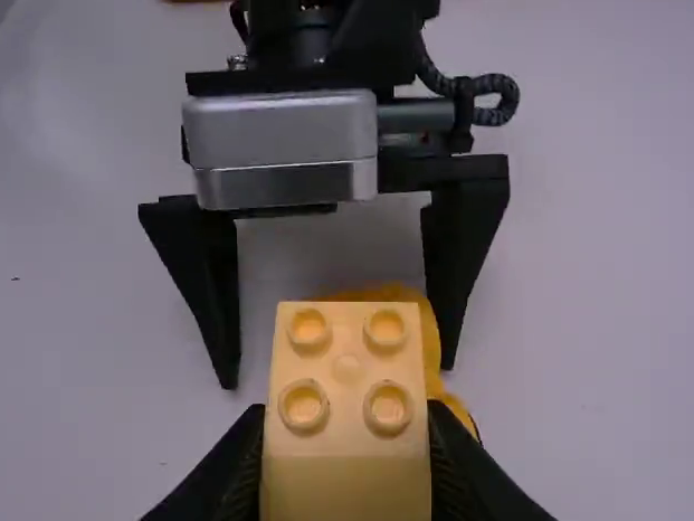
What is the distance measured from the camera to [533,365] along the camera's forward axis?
198 mm

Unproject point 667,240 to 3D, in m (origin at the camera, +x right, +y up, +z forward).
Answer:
(0.178, 0.011, 0.240)

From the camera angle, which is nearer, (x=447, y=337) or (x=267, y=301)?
(x=447, y=337)

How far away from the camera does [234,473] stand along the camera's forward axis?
0.210 feet

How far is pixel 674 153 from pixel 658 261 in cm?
9.7

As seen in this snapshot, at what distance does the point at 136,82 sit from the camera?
0.320 m

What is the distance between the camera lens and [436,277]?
19.0cm

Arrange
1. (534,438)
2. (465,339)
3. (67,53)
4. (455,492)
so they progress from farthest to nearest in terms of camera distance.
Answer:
1. (67,53)
2. (465,339)
3. (534,438)
4. (455,492)

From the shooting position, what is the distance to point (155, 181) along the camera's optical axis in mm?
262

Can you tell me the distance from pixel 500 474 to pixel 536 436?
139mm

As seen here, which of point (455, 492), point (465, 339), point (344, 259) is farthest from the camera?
point (344, 259)

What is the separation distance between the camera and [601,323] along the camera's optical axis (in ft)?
0.690

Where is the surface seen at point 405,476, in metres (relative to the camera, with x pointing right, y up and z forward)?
(0.011, -0.042, 0.084)

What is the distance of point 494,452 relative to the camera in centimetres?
17.6

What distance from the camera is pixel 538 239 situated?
239 millimetres

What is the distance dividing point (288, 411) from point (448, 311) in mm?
104

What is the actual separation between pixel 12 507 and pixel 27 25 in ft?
1.240

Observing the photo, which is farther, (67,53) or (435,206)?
(67,53)

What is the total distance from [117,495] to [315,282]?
122mm

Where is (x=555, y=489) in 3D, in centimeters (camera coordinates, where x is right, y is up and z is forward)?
(8.2, -9.0, 16.9)

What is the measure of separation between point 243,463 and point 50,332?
0.605 feet

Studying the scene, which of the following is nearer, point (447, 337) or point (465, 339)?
point (447, 337)

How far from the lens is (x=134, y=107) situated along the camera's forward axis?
30.3 centimetres
